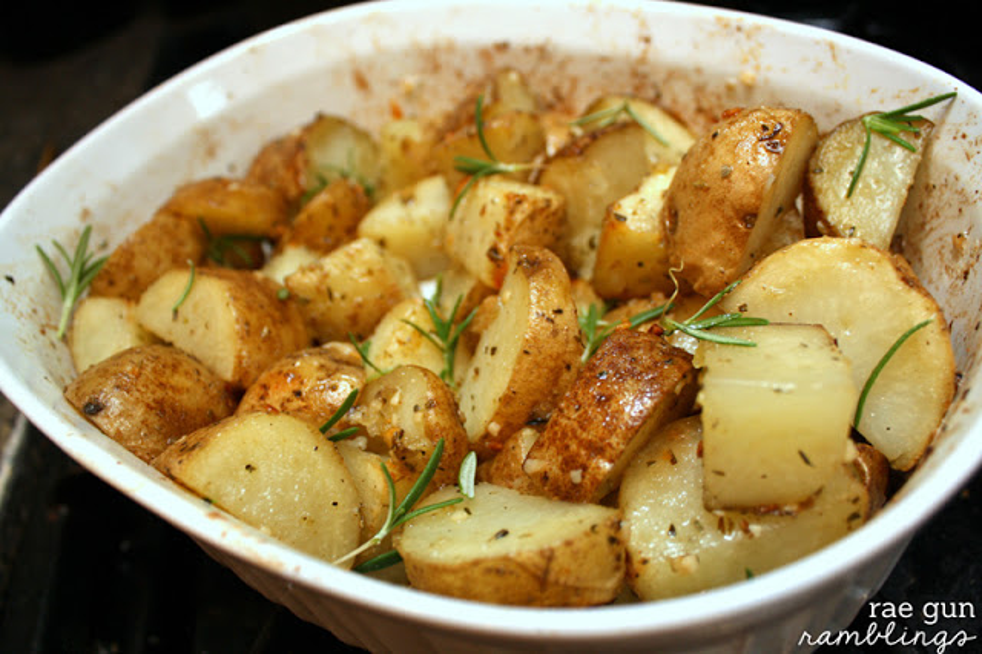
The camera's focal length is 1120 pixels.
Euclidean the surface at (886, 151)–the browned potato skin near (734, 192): 0.048 m
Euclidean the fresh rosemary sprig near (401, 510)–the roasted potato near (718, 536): 0.074 m
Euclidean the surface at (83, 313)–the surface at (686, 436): 0.182 m
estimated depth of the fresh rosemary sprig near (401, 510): 0.263 m
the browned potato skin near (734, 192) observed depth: 0.276 m
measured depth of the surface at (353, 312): 0.338 m
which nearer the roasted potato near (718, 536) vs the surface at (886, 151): the roasted potato near (718, 536)
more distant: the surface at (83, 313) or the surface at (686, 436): the surface at (83, 313)
